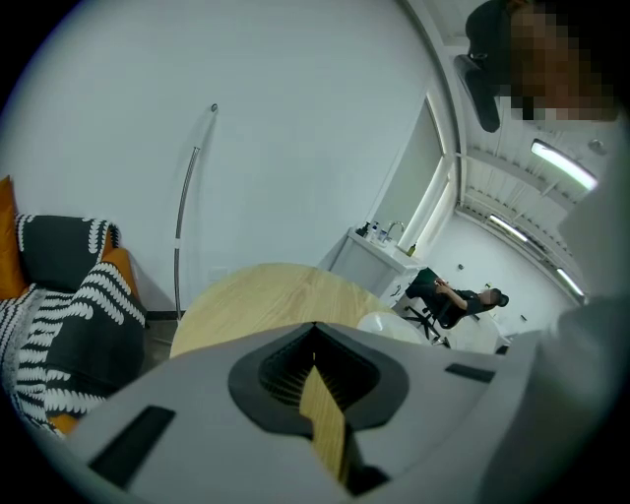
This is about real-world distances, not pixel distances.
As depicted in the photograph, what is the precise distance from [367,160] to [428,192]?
223.2 centimetres

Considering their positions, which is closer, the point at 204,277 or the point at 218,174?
the point at 218,174

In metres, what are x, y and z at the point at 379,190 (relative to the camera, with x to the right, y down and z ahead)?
(0.508, -0.473, 1.058)

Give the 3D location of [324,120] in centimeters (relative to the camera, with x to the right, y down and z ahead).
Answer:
(4.8, -62.0, 57.1)

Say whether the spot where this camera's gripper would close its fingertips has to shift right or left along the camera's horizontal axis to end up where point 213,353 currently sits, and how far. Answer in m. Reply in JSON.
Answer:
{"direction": "left", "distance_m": 0.060}

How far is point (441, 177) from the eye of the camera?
208.8cm

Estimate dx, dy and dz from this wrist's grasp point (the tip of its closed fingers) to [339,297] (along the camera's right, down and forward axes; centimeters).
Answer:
(6.6, 8.6, 31.8)

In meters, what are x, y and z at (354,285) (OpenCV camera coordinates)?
(0.149, 0.129, 0.528)

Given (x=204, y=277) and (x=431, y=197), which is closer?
(x=204, y=277)

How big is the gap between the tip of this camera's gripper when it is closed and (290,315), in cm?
21.9

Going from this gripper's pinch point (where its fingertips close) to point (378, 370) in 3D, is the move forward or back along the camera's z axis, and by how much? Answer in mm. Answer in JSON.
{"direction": "back", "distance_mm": 59}

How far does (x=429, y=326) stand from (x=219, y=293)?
239.1 centimetres

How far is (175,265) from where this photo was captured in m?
0.459

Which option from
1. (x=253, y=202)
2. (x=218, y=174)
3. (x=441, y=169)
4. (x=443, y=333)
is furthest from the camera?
(x=441, y=169)

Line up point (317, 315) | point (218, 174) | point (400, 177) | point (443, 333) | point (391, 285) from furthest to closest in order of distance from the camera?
point (443, 333) → point (400, 177) → point (391, 285) → point (218, 174) → point (317, 315)

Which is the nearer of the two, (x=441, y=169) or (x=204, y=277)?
(x=204, y=277)

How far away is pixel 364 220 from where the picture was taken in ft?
3.759

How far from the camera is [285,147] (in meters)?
0.563

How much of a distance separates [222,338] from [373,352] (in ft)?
0.783

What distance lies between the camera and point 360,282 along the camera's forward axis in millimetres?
1014

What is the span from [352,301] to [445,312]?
182.5cm

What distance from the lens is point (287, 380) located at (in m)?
0.072

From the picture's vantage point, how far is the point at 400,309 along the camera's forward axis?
1.943m

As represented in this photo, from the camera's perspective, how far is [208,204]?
51.4cm

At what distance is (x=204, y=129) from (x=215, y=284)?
1.762ft

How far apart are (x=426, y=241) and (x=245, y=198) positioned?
463.7cm

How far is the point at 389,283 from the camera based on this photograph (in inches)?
33.66
